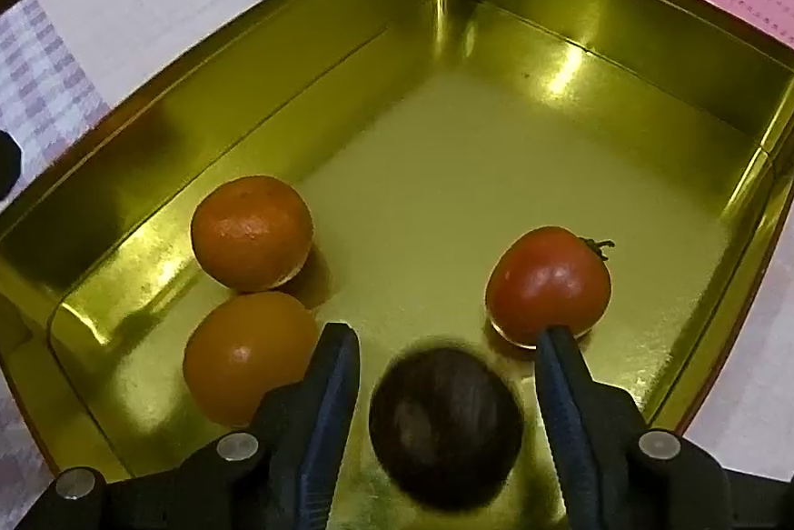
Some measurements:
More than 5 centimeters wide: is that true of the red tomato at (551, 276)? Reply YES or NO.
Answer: NO
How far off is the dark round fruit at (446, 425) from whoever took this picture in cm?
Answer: approx. 11.6 centimeters
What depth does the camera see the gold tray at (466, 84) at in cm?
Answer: approx. 21.9 centimeters
